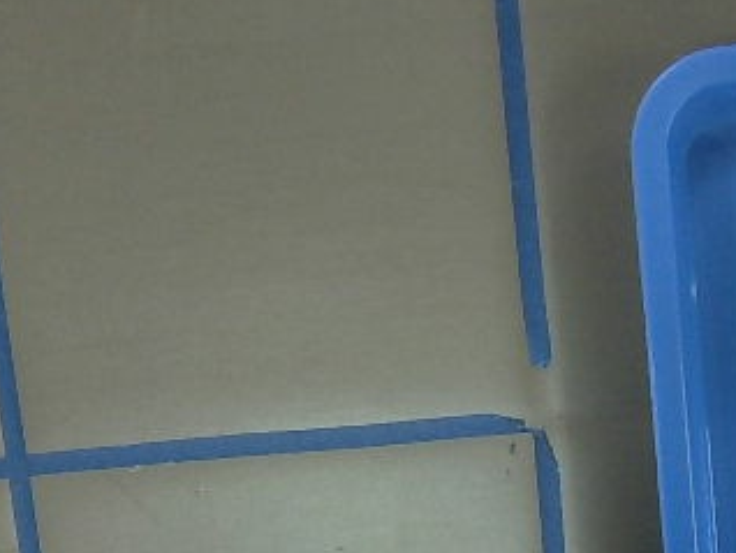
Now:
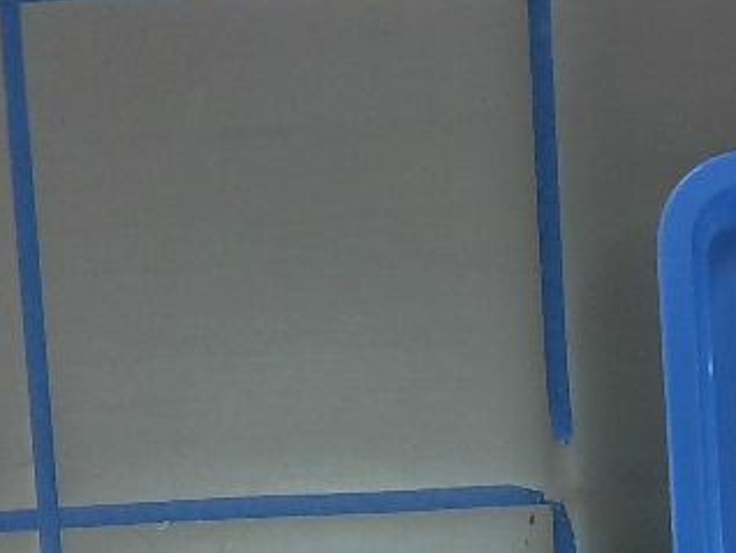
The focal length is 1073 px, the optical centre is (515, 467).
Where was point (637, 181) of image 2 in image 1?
[610, 85]
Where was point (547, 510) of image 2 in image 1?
[528, 438]
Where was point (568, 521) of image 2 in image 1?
[550, 448]
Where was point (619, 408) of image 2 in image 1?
[599, 328]
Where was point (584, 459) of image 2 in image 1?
[565, 383]
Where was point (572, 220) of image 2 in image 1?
[543, 130]
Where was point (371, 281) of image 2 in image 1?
[334, 204]
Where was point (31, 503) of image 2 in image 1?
out of view
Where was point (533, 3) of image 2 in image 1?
out of view
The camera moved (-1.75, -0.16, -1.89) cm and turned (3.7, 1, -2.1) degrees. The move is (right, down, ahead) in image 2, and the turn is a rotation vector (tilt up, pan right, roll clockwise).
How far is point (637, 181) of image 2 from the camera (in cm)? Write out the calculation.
Same point in image 1: (610, 85)
Lens distortion: small
Corrected for the turn = (610, 85) rotated by (-3.7, -1, 2.1) degrees = (602, 165)
Shift in x = 602 - 637 = -35 px
Pixels from centre = 602 - 515 = 87 px
Depth = (focal length * move right - pixels from centre * move ahead) / shift = (1073 * (-1.75) - 87 * (-1.89)) / (-35) = (-1877.75 - (-164.43)) / (-35) = -1713.32 / (-35) = 49.0 cm
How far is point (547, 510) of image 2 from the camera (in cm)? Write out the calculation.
Same point in image 1: (528, 438)
Lens distortion: small
Corrected for the turn = (528, 438) rotated by (-3.7, -1, 2.1) degrees = (509, 507)
Shift in x = 509 - 547 = -38 px
Pixels from centre = 509 - 515 = -6 px
Depth = (focal length * move right - pixels from centre * move ahead) / shift = (1073 * (-1.75) - (-6) * (-1.89)) / (-38) = (-1877.75 - 11.34) / (-38) = -1889.09 / (-38) = 49.7 cm
